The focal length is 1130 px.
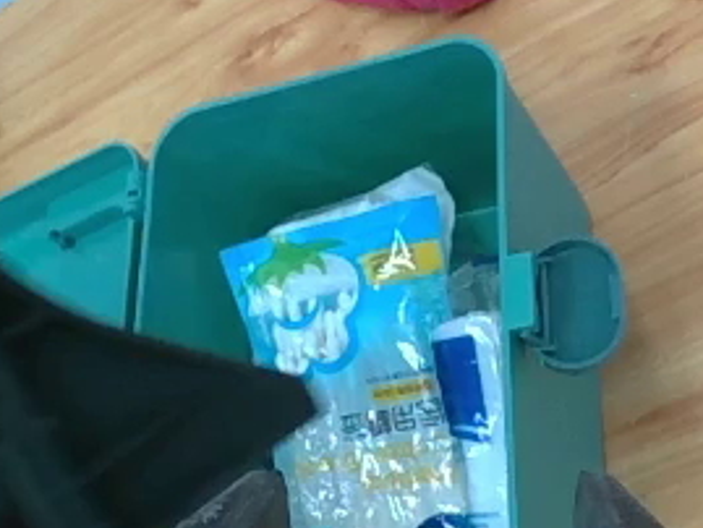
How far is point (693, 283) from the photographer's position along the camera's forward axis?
1.558 ft

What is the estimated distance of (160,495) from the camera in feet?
0.969

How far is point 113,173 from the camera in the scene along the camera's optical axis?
52.8cm

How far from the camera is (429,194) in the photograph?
0.441 meters

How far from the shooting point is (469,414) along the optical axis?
0.406 m

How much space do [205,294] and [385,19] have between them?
21.3cm

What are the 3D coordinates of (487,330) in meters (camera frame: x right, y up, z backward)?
(0.050, -0.024, -0.403)

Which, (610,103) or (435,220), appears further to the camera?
(610,103)

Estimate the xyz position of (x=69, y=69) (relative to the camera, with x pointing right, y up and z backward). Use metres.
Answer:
(-0.171, 0.118, -0.726)

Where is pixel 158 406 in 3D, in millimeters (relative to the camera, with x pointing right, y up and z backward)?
(-49, -37, -297)

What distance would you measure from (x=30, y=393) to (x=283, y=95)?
0.708 feet

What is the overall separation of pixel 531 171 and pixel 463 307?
0.056m

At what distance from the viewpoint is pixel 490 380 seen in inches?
15.65

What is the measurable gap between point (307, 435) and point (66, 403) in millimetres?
178

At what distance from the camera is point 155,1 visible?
71.2 centimetres

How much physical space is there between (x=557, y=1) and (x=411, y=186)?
16.1 cm

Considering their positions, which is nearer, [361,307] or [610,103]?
[361,307]

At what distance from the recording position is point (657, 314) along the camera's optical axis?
0.478 m

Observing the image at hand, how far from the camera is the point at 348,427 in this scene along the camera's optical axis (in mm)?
441

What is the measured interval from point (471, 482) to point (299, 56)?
0.306 m
